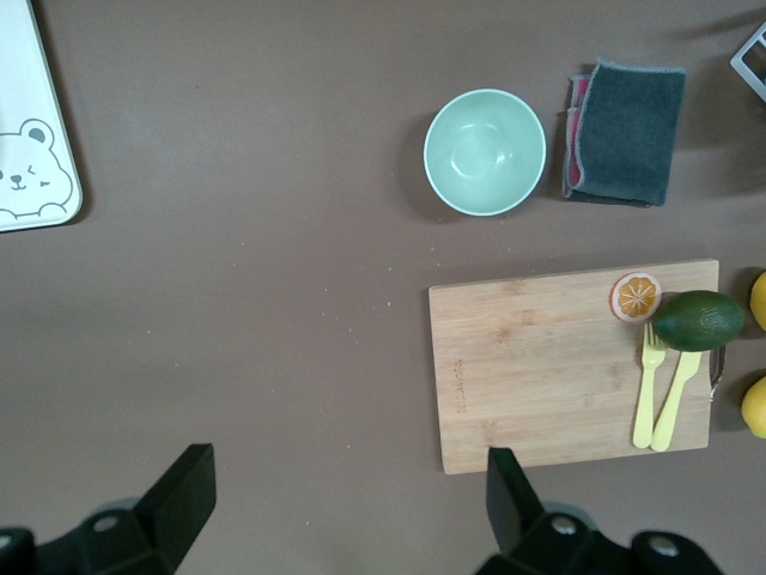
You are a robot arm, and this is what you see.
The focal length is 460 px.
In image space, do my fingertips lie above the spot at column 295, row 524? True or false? true
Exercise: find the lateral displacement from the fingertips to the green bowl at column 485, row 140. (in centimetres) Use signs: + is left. -11.8
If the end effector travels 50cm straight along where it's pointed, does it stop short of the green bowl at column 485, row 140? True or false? false
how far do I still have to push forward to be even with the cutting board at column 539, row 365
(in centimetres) 36.8
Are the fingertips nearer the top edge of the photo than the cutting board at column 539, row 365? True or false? false
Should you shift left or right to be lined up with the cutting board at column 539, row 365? right
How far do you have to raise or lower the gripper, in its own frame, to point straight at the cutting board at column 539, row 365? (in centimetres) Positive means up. -7.3
